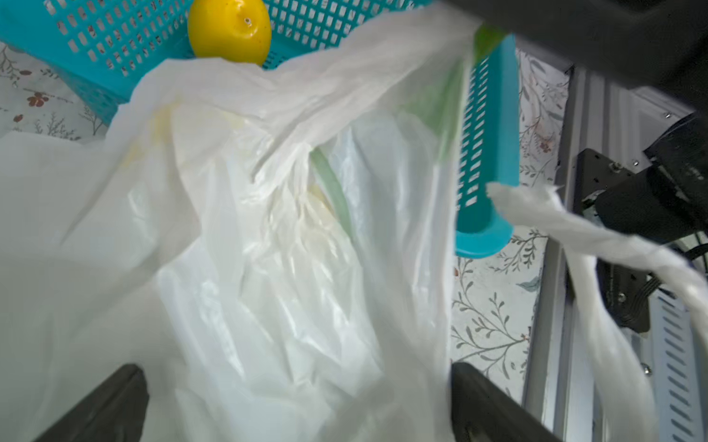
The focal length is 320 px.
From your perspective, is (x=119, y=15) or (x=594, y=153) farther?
(x=594, y=153)

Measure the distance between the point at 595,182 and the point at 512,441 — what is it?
16.19 inches

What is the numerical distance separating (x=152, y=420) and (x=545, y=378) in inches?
11.15

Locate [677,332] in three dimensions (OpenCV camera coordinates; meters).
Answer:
(0.287, 0.092, 0.344)

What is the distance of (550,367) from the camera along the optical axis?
292mm

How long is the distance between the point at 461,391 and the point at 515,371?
8.72 inches

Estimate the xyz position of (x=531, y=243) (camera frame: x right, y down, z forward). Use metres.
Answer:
(0.174, 0.020, 0.352)

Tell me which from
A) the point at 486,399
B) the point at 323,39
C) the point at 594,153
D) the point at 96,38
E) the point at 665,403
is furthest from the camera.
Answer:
the point at 594,153

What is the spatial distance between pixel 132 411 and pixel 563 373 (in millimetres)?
315

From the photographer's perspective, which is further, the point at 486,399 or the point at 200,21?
the point at 200,21

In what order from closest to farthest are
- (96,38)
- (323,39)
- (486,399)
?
(486,399), (96,38), (323,39)

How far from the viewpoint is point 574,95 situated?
0.483 meters

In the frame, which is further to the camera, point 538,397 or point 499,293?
point 499,293

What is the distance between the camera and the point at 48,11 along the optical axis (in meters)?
0.194

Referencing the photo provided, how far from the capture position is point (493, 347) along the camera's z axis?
290 mm

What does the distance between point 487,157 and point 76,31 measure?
0.333m

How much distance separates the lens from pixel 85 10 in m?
0.216

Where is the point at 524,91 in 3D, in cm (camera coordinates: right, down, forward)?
(23.1, -16.9, 47.1)

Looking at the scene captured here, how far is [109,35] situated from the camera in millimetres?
242

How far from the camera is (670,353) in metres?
0.331

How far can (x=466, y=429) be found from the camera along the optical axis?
9.6 centimetres

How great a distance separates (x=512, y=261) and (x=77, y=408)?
34.3cm

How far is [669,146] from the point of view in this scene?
1.009 feet
